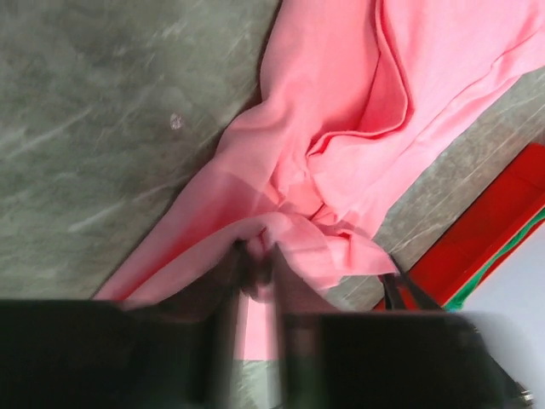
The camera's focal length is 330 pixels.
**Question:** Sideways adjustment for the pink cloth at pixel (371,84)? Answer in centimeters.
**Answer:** right by 6.4 centimeters

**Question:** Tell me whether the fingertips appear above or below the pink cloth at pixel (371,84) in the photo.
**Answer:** below

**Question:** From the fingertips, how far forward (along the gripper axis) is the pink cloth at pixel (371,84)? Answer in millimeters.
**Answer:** 100 millimeters

